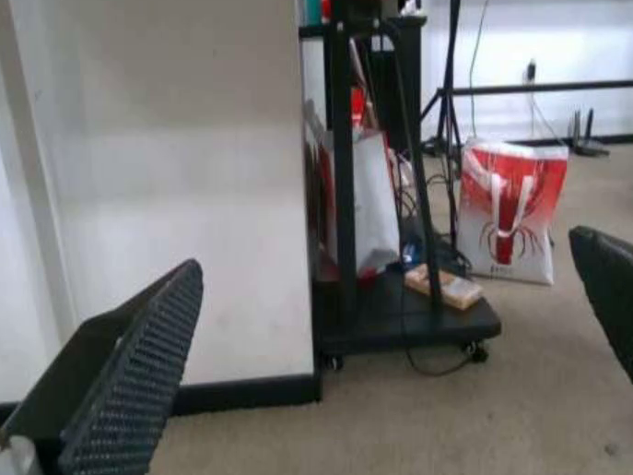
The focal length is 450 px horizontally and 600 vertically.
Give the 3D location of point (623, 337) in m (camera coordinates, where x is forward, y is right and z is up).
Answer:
(0.093, 0.067, -0.016)

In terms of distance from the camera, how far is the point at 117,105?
792 millimetres

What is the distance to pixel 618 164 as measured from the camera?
246.2cm

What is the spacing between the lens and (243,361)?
0.919m

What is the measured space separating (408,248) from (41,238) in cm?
89.4

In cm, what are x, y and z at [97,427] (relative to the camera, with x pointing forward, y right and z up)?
(7.7, -3.6, -2.4)

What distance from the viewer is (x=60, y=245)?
2.740 feet

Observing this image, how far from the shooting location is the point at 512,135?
9.568ft

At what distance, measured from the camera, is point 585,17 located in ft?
9.056

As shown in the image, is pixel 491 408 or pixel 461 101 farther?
pixel 461 101

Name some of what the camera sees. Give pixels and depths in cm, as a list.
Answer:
- black cart (401, 316): 102.6 cm

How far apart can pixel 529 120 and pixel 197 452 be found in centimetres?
276.6

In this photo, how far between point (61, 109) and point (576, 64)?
10.008ft

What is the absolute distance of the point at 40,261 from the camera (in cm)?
79.2

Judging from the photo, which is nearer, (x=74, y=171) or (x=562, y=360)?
(x=74, y=171)

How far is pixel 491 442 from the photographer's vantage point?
80.2cm

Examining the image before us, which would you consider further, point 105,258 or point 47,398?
point 105,258

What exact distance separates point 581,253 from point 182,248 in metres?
0.810
